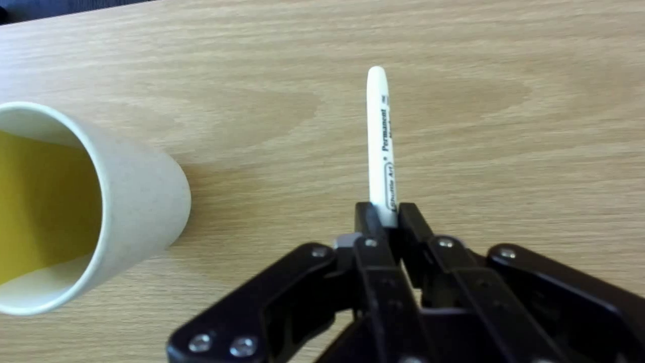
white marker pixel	(381,135)
